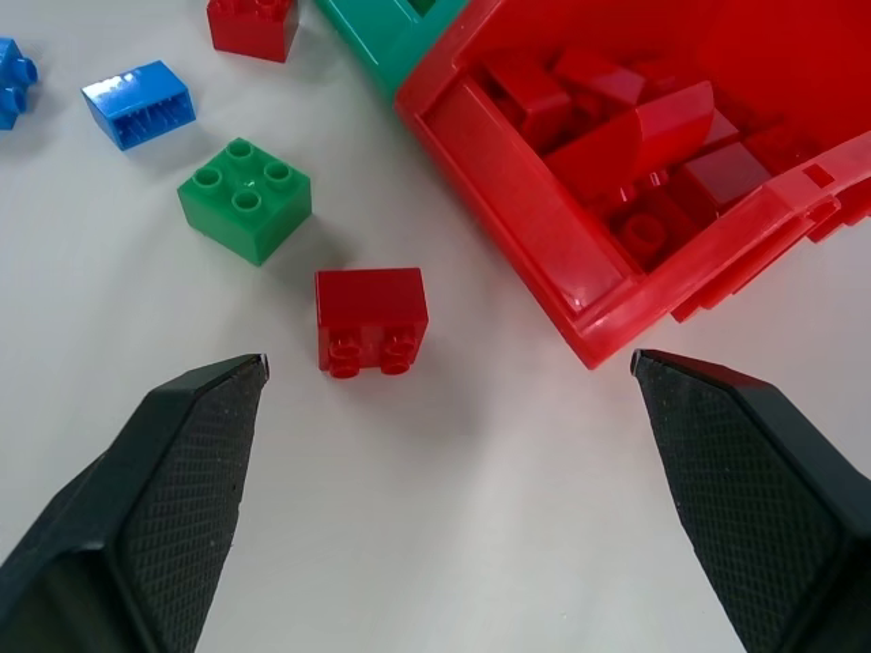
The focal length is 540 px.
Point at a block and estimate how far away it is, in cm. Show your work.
Pixel: (247, 197)
Endpoints: (197, 170), (294, 228)
Span in the image = √((294 − 197)² + (228 − 170)²) = 113 px
Actual span ≈ 3.7 cm
Distance from the camera = focal length × actual span ÷ span in the image = 540 × 3.7 ÷ 113 = 17.7 cm
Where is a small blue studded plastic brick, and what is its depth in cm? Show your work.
Pixel: (138, 105)
Endpoints: (98, 121), (184, 84)
Span in the image = √((184 − 98)² + (121 − 84)²) = 94 px
Actual span ≈ 3.4 cm
Distance from the camera = focal length × actual span ÷ span in the image = 540 × 3.4 ÷ 94 = 19.5 cm
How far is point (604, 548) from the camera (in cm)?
15.9
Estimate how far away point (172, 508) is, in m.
0.065
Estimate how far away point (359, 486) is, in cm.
15.8
